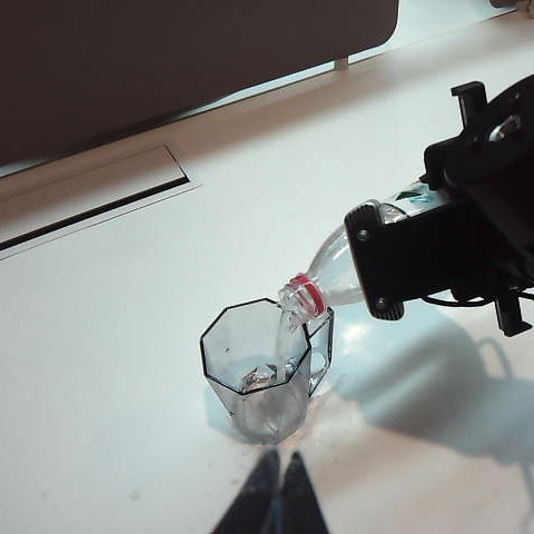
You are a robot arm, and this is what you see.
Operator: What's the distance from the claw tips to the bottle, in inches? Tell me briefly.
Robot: Straight-line range from the fingertips to the bottle: 9.7 inches.
